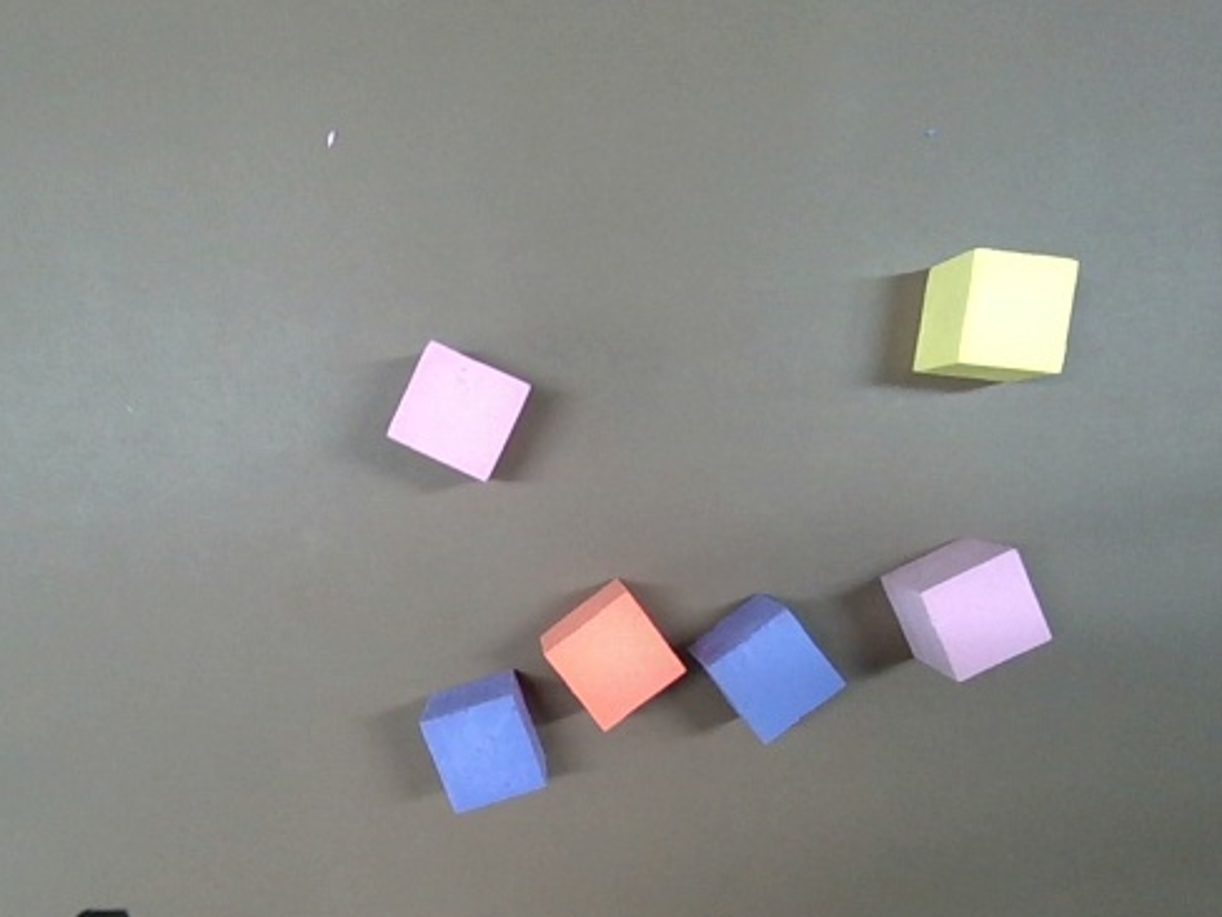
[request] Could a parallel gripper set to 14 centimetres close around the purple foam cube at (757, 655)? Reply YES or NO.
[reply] YES
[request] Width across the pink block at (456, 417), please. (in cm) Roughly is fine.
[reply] Probably around 6 centimetres.
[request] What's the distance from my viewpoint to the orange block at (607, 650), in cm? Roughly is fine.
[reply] Roughly 57 centimetres from the viewpoint.
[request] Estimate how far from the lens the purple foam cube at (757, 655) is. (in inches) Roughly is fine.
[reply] About 22 inches from the camera.
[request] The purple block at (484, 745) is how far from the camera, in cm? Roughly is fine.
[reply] The depth is 58 centimetres.
